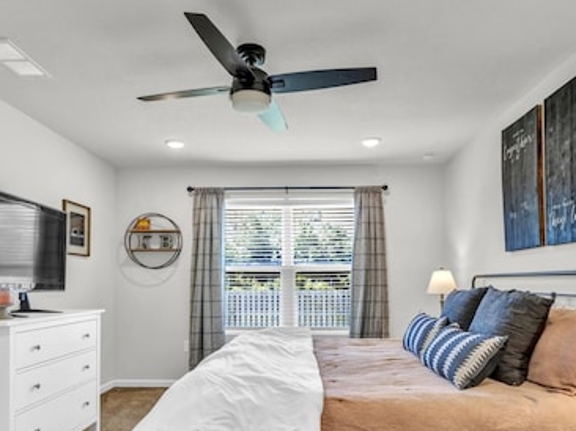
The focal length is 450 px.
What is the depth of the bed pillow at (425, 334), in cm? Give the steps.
Endpoints: (441, 316), (408, 351)
True span ≈ 32.5 cm
Span in pixels = sqrt((441 - 408)^2 + (351 - 316)^2) = 48 px
Distance from the camera = focal length * true span / span in pixels = 450 * 32.5 / 48 = 304.7 cm
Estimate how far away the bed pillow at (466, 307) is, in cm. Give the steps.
Endpoints: (485, 286), (464, 330)
True span ≈ 32.2 cm
Span in pixels = sqrt((485 - 464)^2 + (330 - 286)^2) = 49 px
Distance from the camera = focal length * true span / span in pixels = 450 * 32.2 / 49 = 295.7 cm
